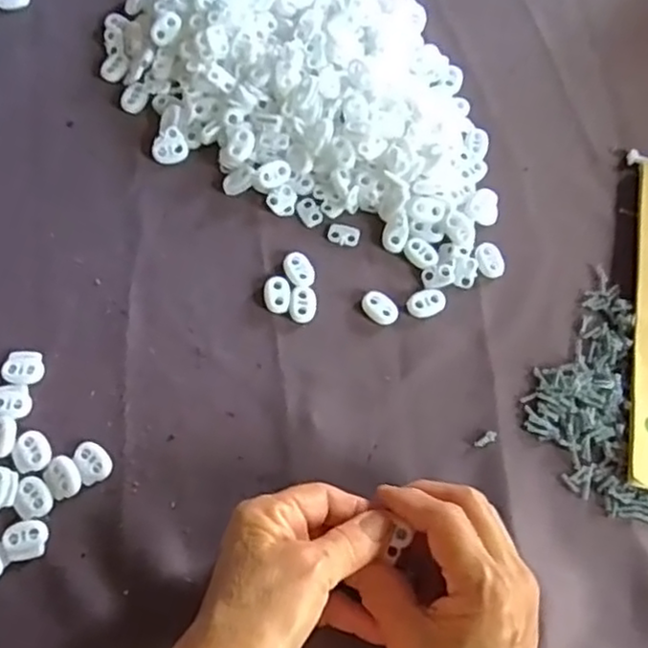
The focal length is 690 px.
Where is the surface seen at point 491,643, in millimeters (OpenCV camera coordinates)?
(69, 132, 284)

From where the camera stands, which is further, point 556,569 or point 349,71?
point 349,71

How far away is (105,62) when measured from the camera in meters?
0.467

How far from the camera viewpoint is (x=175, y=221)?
0.427m

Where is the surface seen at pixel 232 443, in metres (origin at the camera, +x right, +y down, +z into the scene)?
(-0.051, 0.066, 0.377)

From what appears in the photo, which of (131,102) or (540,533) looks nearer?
(540,533)

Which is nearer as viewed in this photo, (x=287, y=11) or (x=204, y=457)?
(x=204, y=457)

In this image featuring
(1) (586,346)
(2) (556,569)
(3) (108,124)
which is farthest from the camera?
(3) (108,124)

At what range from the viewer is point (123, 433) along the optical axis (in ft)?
1.234

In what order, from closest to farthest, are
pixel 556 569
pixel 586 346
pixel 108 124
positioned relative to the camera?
1. pixel 556 569
2. pixel 586 346
3. pixel 108 124

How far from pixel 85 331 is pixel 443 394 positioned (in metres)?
0.210

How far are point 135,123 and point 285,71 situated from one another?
0.343 ft

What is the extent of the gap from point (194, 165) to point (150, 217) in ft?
0.150

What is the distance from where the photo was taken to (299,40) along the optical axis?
0.448m

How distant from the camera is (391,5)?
1.579ft

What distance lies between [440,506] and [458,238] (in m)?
0.176

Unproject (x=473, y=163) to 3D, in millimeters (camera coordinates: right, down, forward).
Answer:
(96, -103, 451)

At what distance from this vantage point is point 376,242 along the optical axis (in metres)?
0.431

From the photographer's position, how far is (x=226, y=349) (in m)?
0.397

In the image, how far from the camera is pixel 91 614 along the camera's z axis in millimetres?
341

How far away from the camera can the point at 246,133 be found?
0.435m

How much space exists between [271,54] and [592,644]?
38.5 centimetres

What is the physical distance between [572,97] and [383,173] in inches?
6.12
